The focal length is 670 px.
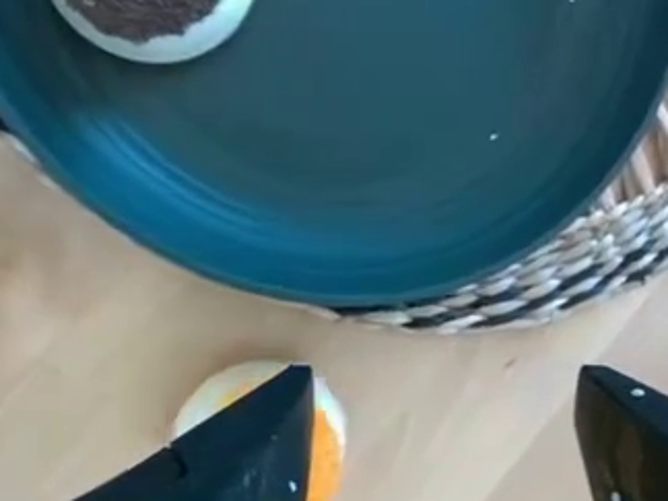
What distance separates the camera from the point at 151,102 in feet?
0.554

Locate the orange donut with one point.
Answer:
[324,456]

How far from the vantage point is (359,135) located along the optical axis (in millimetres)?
188

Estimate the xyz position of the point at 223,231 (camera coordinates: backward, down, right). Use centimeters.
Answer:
(-16.5, -0.4, -2.7)

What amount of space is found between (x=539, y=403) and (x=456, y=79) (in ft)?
0.371

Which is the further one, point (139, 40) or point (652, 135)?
point (652, 135)

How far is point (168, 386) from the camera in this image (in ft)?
0.629

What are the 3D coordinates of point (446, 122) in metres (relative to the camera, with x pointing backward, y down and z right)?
(-0.195, -0.037, 0.033)

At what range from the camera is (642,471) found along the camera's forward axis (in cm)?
7.8

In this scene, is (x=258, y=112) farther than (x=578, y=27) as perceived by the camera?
No

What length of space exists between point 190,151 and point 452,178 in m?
0.073

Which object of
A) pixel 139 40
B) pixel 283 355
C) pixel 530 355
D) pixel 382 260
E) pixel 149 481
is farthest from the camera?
pixel 530 355

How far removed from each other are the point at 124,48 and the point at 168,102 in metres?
0.018

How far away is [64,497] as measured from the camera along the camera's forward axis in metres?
0.187

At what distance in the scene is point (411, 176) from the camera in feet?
0.624

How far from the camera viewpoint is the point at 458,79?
195mm

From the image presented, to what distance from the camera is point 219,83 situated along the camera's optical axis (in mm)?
176

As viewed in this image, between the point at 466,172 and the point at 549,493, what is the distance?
0.123m
